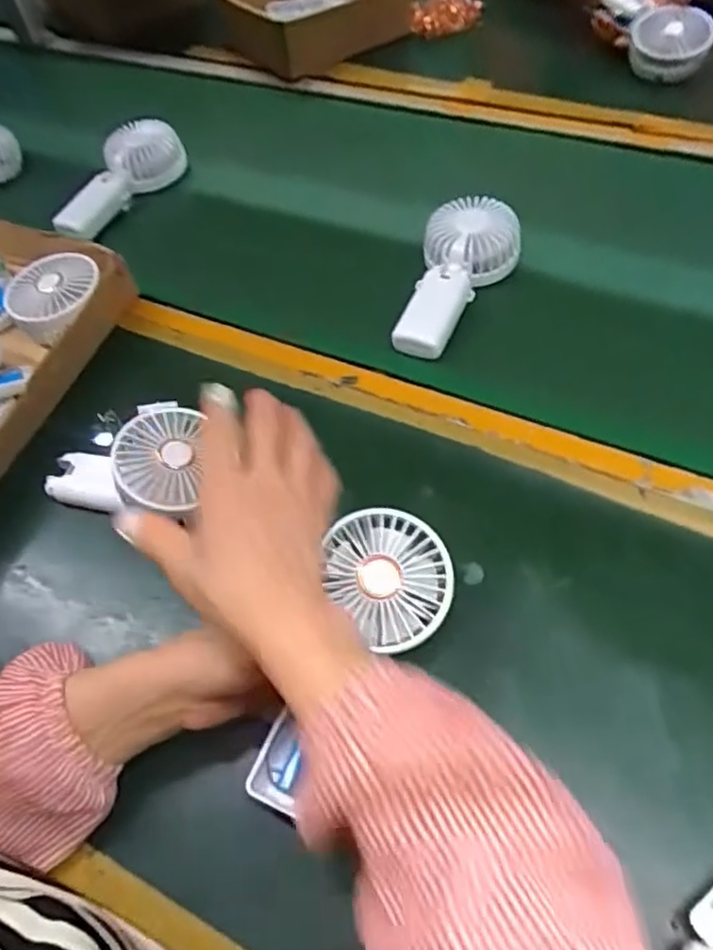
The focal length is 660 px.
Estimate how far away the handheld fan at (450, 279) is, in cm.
59.5
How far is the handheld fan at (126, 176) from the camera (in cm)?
74.5
